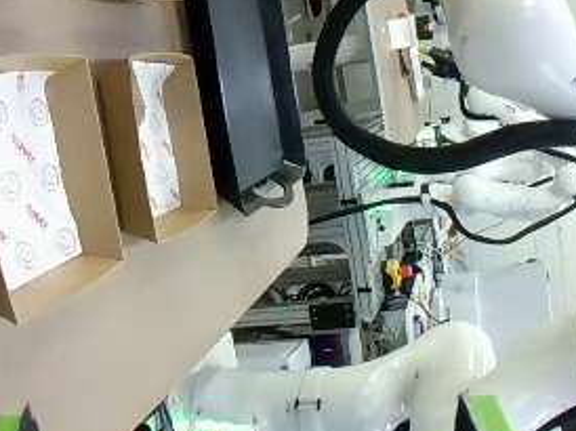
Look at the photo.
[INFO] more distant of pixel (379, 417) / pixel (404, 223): pixel (404, 223)
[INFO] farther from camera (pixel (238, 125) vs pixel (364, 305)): pixel (364, 305)
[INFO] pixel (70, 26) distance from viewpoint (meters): 0.52
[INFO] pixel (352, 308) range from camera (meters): 2.55
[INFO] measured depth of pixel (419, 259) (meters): 2.88
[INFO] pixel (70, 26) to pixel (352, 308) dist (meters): 2.11
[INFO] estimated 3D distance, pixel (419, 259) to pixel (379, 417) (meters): 1.97
